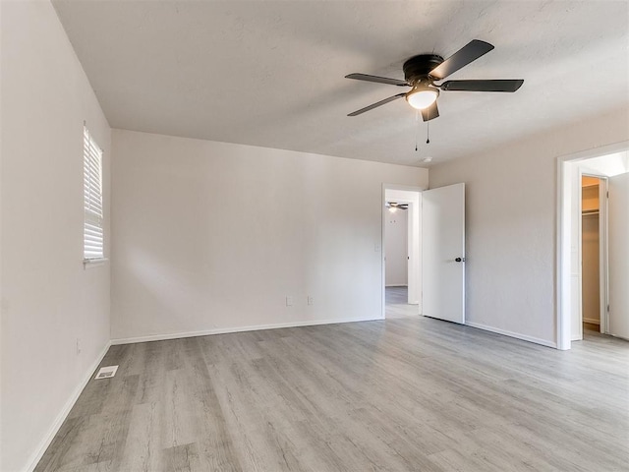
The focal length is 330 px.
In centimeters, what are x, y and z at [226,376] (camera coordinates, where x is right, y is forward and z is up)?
(-77, 293, -123)

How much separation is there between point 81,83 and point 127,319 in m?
2.57

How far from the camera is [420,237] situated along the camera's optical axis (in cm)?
588

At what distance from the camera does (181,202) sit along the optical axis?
4184mm

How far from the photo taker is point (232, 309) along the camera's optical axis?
14.5 ft

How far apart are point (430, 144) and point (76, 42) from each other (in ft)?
12.4

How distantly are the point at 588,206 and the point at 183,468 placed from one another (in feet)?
20.6

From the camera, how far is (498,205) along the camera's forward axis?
177 inches

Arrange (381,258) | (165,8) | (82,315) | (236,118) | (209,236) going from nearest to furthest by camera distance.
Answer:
1. (165,8)
2. (82,315)
3. (236,118)
4. (209,236)
5. (381,258)

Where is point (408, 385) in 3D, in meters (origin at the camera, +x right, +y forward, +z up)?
(0.77, 2.73, -1.23)

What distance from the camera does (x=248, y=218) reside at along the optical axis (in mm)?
4527

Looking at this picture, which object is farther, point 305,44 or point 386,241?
point 386,241

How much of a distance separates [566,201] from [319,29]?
343cm

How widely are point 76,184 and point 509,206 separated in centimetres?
469

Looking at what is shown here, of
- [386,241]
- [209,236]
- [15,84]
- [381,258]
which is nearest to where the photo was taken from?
[15,84]

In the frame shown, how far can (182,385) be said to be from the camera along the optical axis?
2713 millimetres

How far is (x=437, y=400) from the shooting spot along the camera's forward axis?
97.4 inches

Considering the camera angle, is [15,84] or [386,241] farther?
[386,241]

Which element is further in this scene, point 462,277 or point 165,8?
point 462,277

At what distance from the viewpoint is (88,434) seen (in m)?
2.02

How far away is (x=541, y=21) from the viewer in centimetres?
198

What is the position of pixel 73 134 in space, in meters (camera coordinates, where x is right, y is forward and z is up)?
(-1.71, 2.36, 0.72)

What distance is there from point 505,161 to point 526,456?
144 inches
